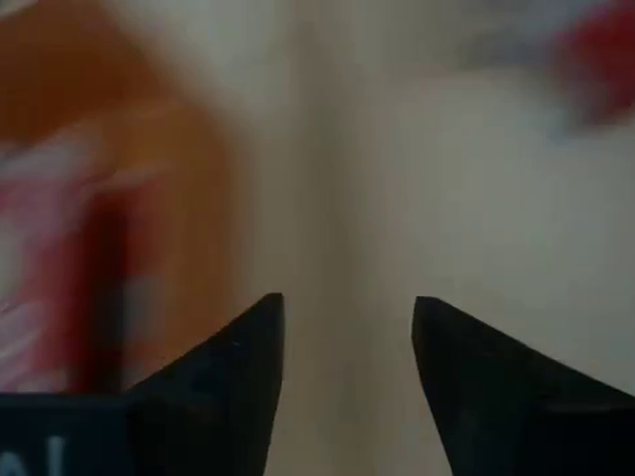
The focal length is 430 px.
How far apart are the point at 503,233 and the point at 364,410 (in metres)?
0.094

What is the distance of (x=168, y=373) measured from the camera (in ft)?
0.216

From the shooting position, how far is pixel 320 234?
0.652 ft

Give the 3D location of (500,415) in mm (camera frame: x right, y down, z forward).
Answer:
(28, 28, 66)

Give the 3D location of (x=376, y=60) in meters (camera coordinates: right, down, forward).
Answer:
(0.027, -0.083, 0.200)

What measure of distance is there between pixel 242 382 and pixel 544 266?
14.2 cm

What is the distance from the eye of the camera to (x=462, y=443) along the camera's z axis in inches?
3.11

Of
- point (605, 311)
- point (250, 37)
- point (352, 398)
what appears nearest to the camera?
point (605, 311)

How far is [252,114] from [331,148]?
49 millimetres

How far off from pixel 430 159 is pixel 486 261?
0.049 m

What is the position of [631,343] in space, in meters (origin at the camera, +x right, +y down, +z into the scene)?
(0.113, 0.038, 0.153)

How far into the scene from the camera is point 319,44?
0.211 metres

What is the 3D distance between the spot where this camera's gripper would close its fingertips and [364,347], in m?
0.081

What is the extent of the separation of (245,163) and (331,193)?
50mm

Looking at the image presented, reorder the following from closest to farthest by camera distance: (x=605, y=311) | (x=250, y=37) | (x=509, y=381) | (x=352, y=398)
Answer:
(x=509, y=381)
(x=605, y=311)
(x=352, y=398)
(x=250, y=37)

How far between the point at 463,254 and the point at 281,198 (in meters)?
0.088

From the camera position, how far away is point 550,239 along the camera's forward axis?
0.166 m

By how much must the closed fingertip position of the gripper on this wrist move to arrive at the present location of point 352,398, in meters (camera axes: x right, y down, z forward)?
(0.005, 0.049, 0.075)

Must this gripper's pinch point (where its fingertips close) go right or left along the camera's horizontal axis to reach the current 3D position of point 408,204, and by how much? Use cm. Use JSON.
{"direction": "right", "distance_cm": 2.9}

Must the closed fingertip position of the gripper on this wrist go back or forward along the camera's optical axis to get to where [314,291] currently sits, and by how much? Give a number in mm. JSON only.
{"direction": "forward", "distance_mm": 87}

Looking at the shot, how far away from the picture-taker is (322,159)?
7.99 inches

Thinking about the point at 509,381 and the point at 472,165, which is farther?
the point at 472,165

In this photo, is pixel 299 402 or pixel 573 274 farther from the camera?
pixel 299 402

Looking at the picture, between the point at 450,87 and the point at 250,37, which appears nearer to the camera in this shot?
the point at 450,87

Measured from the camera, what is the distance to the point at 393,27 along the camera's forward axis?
0.199m

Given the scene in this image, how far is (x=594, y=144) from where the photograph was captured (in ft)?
0.540

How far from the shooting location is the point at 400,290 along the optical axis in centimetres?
18.3
